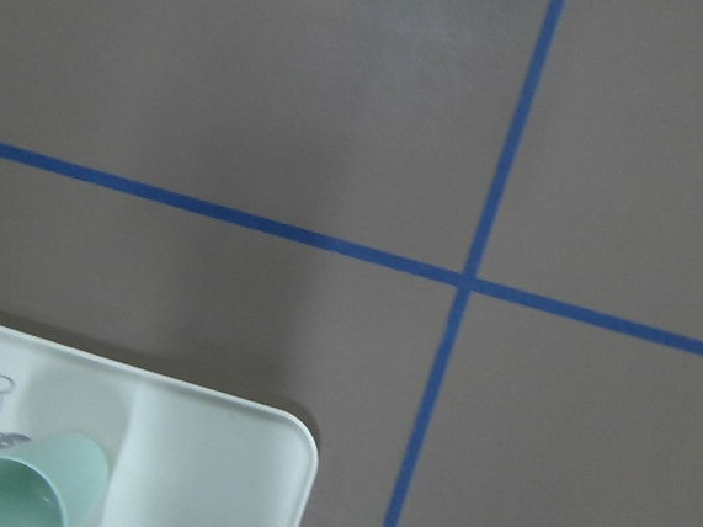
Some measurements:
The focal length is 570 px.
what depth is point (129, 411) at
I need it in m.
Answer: 0.364 metres
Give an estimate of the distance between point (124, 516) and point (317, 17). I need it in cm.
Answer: 34.7 centimetres
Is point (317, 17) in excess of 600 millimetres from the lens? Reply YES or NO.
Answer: NO
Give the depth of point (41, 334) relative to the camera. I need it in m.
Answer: 0.359 metres
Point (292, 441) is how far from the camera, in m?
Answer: 0.375 metres
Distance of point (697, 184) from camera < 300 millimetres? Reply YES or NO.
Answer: NO
